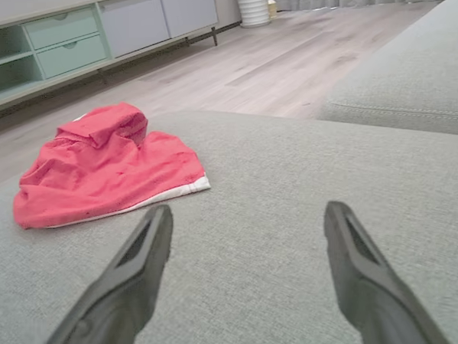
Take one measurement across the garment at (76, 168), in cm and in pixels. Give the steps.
True size ≈ 17.1 cm
Endpoints: (19, 185), (180, 140)
Size in pixels = √((180 − 19)² + (185 − 140)²) = 167 px
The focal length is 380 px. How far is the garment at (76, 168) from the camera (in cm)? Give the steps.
Depth = focal length × true size / size in pixels = 380 × 17.1 / 167 = 38.9 cm
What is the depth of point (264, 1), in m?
3.444
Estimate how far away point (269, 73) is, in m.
2.056
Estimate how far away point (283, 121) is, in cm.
50.0
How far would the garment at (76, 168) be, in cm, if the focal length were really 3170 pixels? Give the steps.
Depth = focal length × true size / size in pixels = 3170 × 17.1 / 167 = 324.6 cm
